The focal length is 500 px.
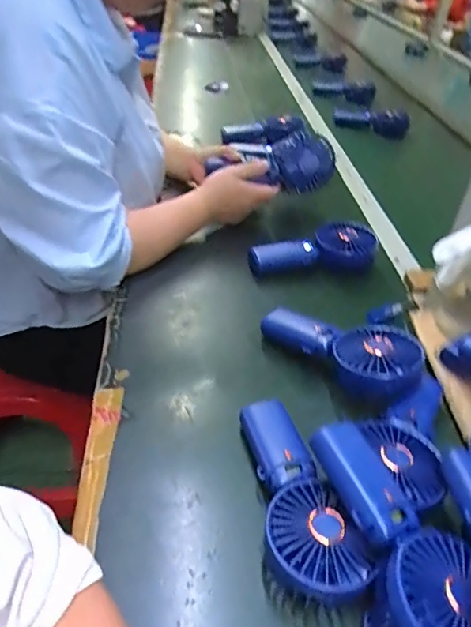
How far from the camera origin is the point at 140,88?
76.4cm

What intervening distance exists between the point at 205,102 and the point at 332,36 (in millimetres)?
902

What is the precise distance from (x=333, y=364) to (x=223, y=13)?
6.633ft

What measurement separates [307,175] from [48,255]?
395 millimetres

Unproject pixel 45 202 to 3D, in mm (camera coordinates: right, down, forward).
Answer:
(-214, -125, 565)

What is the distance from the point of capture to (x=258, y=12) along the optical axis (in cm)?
213.6

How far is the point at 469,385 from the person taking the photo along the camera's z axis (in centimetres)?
52.3

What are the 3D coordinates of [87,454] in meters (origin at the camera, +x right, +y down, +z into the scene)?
(-0.131, 0.124, 0.443)

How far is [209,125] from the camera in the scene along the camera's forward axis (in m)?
1.67

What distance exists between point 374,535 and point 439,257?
1.072 feet

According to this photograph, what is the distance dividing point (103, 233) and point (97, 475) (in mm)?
289

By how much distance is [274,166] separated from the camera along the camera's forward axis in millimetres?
755

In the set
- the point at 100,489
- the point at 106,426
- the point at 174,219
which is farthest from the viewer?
the point at 174,219

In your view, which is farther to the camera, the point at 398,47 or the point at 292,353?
the point at 398,47

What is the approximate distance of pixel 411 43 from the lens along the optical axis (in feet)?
6.90

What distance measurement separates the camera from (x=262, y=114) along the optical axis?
140.5 centimetres

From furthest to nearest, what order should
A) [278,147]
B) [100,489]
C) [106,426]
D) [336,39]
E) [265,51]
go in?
1. [336,39]
2. [265,51]
3. [278,147]
4. [106,426]
5. [100,489]

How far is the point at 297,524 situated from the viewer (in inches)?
14.74

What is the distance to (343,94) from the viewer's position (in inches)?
56.84

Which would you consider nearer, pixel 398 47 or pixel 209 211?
pixel 209 211

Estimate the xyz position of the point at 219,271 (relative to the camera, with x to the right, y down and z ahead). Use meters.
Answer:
(-0.023, -0.059, 0.706)

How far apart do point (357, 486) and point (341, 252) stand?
1.273ft

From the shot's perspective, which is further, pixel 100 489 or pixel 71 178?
pixel 71 178
